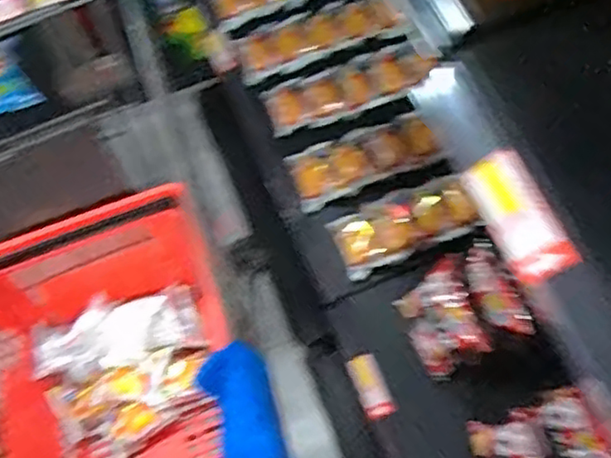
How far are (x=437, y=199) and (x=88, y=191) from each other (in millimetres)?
575

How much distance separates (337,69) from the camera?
3.875ft

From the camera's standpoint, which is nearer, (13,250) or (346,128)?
(13,250)

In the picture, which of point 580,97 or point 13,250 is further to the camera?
point 13,250

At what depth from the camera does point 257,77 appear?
119.0 cm

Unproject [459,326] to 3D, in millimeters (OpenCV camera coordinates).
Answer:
(210, 133, 891)

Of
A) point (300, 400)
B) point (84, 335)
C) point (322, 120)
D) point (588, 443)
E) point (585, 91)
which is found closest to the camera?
point (585, 91)

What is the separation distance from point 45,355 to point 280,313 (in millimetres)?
565

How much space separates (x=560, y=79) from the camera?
0.521 m

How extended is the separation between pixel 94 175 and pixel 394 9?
0.601 meters

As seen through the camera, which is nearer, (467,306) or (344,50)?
(467,306)

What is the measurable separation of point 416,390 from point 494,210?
855 mm

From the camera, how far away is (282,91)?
113.7 centimetres

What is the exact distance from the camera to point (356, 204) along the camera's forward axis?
1.086 meters

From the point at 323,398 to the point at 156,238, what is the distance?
1.820 feet

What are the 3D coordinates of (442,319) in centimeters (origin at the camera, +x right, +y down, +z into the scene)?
(18.9, 12.4, 90.4)

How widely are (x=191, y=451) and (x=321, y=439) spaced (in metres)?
0.453

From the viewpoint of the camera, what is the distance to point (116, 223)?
848mm

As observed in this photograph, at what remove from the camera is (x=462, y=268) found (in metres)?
0.902

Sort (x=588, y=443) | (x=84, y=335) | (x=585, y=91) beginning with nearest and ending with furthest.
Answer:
1. (x=585, y=91)
2. (x=588, y=443)
3. (x=84, y=335)

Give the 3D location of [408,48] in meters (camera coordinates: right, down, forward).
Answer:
(0.183, -0.322, 1.157)

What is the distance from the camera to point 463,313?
888 millimetres

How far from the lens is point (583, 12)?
505 mm
